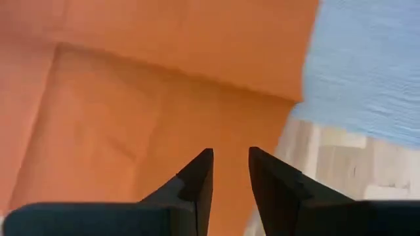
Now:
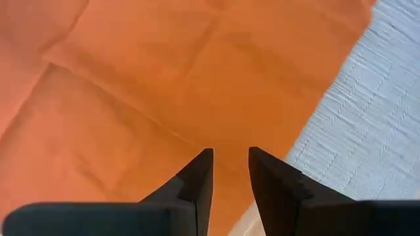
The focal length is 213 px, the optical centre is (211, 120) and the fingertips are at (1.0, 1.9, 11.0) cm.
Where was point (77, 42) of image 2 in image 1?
[74, 25]
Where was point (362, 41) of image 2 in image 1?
out of view
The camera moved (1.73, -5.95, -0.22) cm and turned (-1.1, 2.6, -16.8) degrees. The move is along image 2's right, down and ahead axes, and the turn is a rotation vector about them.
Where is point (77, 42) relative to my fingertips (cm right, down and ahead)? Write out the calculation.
Match in image 1: (74, 25)
Lens distortion: small
With the camera's turn undone = (74, 25) rotated by (1.1, -2.6, 16.8) degrees = (94, -21)
Parallax in y = -21 - 42 = -63 px
Pixels from centre = -21 - 120 = -141 px
Depth = (focal length * move down - pixels from centre * move ahead) / parallax = (213 * (-5.95) - (-141) * (-0.22)) / (-63) = (-1267.35 - 31.02) / (-63) = -1298.37 / (-63) = 20.6 cm
Right of the camera ~ -13.2 cm
Down from the camera ~ -7.6 cm
Offset = (right, down, depth) - fingertips = (-13.2, -7.6, 20.6) - (1.0, 1.9, 11.0) = (-14.2, -9.5, 9.6) cm
Would closing now pinch that exact spot? no
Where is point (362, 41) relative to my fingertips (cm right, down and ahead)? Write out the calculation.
Match in image 1: out of view, so can't triangulate
Depth ~ 20.1 cm
Right of the camera ~ 14.4 cm
Down from the camera ~ -7.5 cm
Offset = (right, down, depth) - fingertips = (14.4, -7.5, 20.1) - (1.0, 1.9, 11.0) = (13.4, -9.4, 9.1) cm
Would closing now pinch that exact spot? no
